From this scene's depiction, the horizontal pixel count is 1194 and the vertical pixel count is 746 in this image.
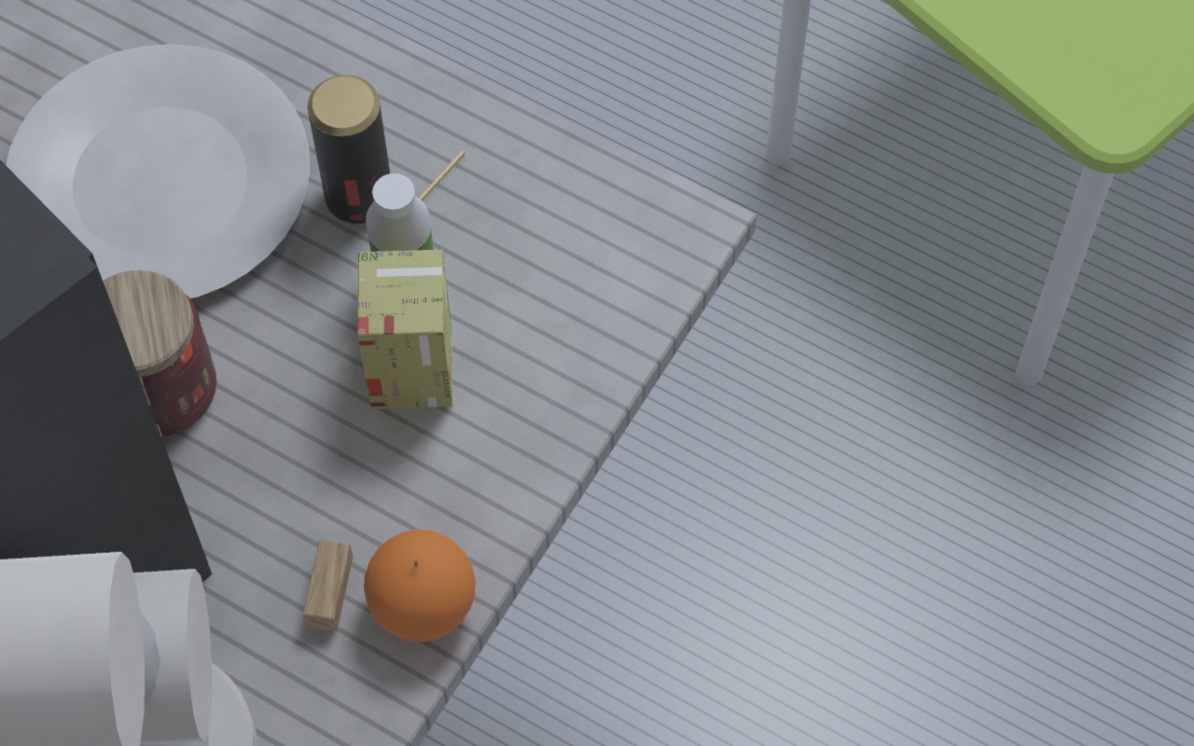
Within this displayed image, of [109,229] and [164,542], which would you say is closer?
[164,542]

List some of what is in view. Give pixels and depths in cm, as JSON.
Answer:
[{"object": "block", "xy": [327, 586], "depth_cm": 171.8}]

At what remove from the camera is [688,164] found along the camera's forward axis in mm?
2733

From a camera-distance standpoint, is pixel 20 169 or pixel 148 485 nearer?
pixel 148 485

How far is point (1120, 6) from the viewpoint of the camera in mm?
2271

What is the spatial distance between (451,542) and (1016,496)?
100.7 cm

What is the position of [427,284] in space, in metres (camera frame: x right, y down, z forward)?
(-0.120, -0.062, 1.721)

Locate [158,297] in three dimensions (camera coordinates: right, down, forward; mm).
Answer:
(-312, -54, 1727)

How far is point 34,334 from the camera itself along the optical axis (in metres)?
1.349

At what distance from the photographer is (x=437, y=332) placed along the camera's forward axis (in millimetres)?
1705

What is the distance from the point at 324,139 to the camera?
69.96 inches

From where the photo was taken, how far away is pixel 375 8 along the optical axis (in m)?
2.831

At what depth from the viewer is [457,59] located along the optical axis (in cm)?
279.9

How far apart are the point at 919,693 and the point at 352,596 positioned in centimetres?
88.1

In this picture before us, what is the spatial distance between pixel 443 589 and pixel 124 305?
307 mm

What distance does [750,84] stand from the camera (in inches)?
109.54

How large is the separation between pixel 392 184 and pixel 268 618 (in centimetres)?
32.4

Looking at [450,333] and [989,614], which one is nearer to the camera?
[450,333]
